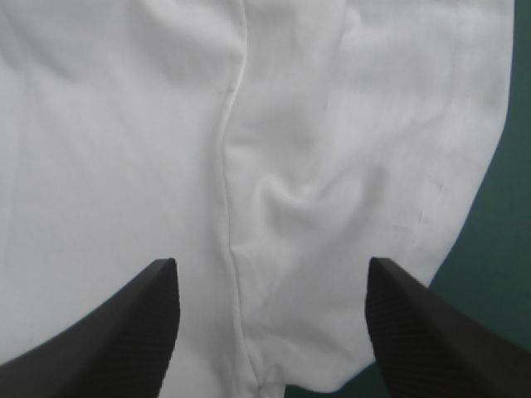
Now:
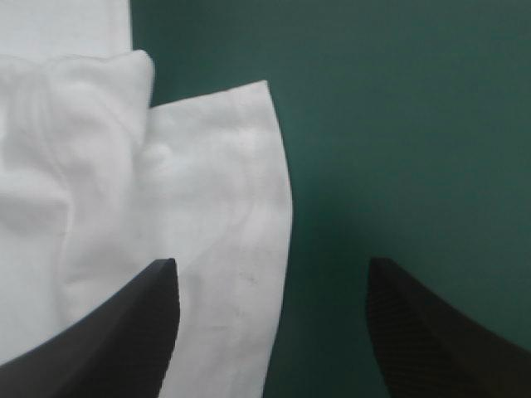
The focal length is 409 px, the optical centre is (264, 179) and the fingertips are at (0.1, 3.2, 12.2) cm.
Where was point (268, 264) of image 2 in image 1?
[462, 172]
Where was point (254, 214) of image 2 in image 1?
[455, 113]
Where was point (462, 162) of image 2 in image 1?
out of view
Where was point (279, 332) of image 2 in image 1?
[454, 250]
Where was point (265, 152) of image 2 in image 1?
[486, 39]
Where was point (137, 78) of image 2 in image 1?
out of view
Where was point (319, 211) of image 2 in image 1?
out of view
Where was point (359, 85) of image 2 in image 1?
out of view
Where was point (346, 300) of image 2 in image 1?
out of view
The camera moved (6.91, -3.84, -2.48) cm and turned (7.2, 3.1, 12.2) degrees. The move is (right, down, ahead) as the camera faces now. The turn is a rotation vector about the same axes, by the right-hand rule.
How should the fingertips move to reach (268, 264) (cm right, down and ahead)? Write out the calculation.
In image 1: (462, 172)
Lens distortion: small
With the camera's turn undone = (462, 172) rotated by (-7.2, -3.1, -12.2) degrees = (435, 184)
Parallax in x = 435 - 268 = 167 px
Pixels from centre = 435 - 264 = 171 px
Depth = (focal length · move right - pixels from centre · move ahead) / parallax = (409 · 6.91 - 171 · (-2.48)) / 167 = (2826.19 - (-424.08)) / 167 = 3250.27 / 167 = 19.5 cm
Right of the camera = (x - centre x) · depth / focal length = (268 - 264) · 19.5 / 409 = 0.2 cm
Down from the camera = (y - centre y) · depth / focal length = (264 - 179) · 19.5 / 409 = 4.1 cm
Offset = (right, down, depth) - fingertips = (0.2, 4.1, 19.5) - (0.1, 3.2, 12.2) = (0.1, 0.9, 7.3) cm
Would closing now pinch that exact spot? no
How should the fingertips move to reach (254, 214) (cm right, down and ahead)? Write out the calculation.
In image 1: (455, 113)
Lens distortion: small
With the camera's turn undone = (455, 113) rotated by (-7.2, -3.1, -12.2) degrees = (414, 131)
Parallax in x = 414 - 254 = 160 px
Pixels from centre = 414 - 264 = 150 px
Depth = (focal length · move right - pixels from centre · move ahead) / parallax = (409 · 6.91 - 150 · (-2.48)) / 160 = (2826.19 - (-372)) / 160 = 3198.19 / 160 = 20.0 cm
Right of the camera = (x - centre x) · depth / focal length = (254 - 264) · 20.0 / 409 = -0.5 cm
Down from the camera = (y - centre y) · depth / focal length = (214 - 179) · 20.0 / 409 = 1.7 cm
Offset = (right, down, depth) - fingertips = (-0.5, 1.7, 20.0) - (0.1, 3.2, 12.2) = (-0.6, -1.5, 7.8) cm
Would closing now pinch that exact spot? no
